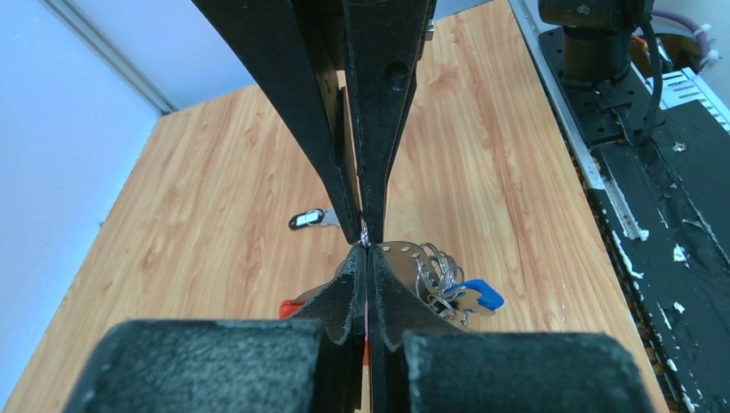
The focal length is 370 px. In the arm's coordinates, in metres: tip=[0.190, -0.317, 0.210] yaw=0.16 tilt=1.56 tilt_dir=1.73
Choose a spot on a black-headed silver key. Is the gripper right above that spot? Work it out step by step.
Black-headed silver key: at (306, 219)
Spot straight below the gripper: (468, 374)
Error right in the image ≈ -0.163 m
Error up in the image ≈ 0.190 m
Image right, in the arm's axes = (cos(yaw), sin(yaw)) = (cos(0.16), sin(0.16)) = (0.987, 0.159)
Image up, in the arm's axes = (-sin(yaw), cos(yaw)) = (-0.159, 0.987)
Move = error right × image right + error up × image up = -0.163 × (0.987, 0.159) + 0.190 × (-0.159, 0.987) = (-0.191, 0.162) m
Target = tip + move = (0.190, -0.317) + (-0.191, 0.162) = (-0.001, -0.155) m
Length of the move = √((-0.191)² + 0.162²) = 0.250 m
Lined up (within 0.02 m)? 0.250 ≥ 0.02, so no
